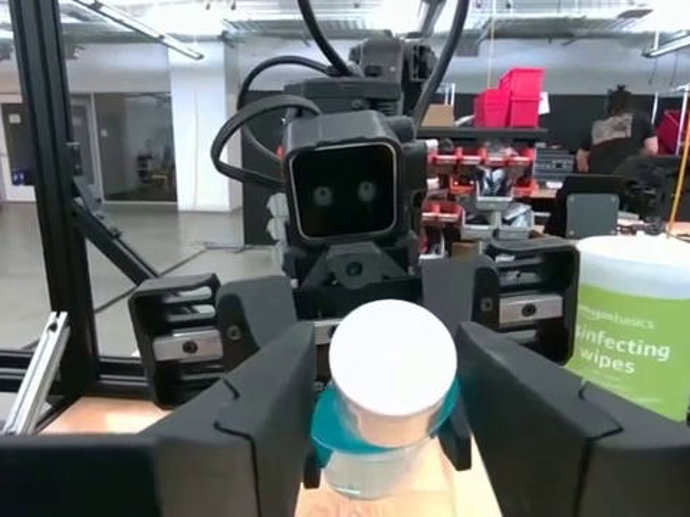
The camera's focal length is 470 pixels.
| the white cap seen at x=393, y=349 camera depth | 3.4 in |
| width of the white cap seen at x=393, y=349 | 0.9 in |
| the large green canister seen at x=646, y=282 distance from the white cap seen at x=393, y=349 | 14.4 in |
